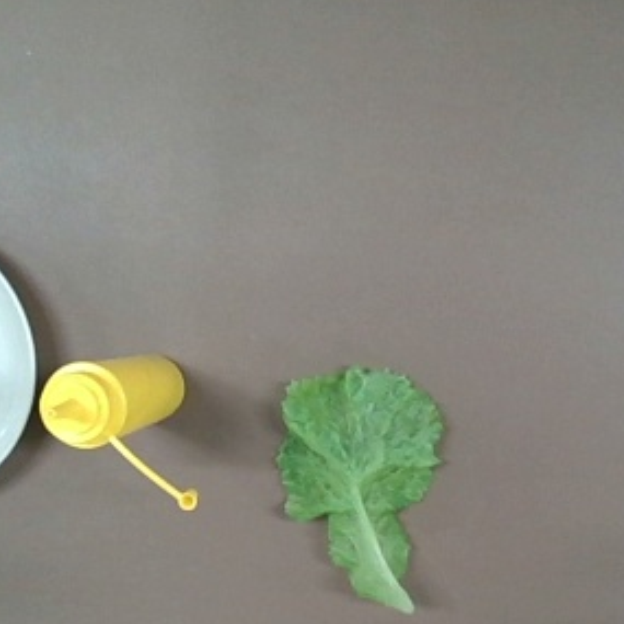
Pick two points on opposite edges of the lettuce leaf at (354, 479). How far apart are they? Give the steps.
Actual size ≈ 13.8 cm
Endpoints: (343, 566), (369, 371)
Apparent size = √((369 - 343)² + (566 - 371)²) = 197 px
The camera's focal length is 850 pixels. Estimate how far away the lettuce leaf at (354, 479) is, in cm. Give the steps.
Depth = focal length · actual size / apparent size = 850 · 13.8 / 197 = 59.5 cm
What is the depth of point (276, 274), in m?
0.589
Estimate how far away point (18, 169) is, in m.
0.584
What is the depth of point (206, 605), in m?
0.629
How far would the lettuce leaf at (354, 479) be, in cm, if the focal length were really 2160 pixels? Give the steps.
Depth = focal length · actual size / apparent size = 2160 · 13.8 / 197 = 151.3 cm
